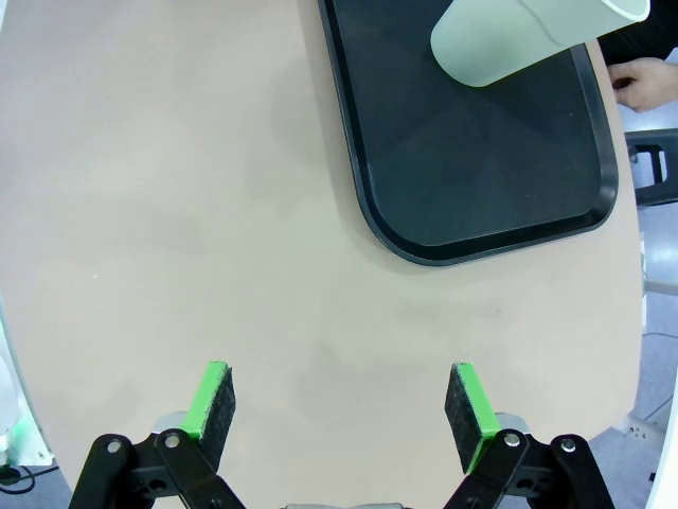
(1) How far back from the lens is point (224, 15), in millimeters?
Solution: The camera is 239 millimeters from point (224, 15).
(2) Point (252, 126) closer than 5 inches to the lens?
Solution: no
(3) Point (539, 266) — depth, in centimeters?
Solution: It's 30.1 centimeters away.
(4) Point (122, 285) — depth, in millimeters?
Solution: 241 millimeters or so.
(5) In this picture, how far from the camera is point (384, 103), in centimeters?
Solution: It's 26.2 centimeters away.
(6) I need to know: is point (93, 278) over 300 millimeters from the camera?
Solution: no
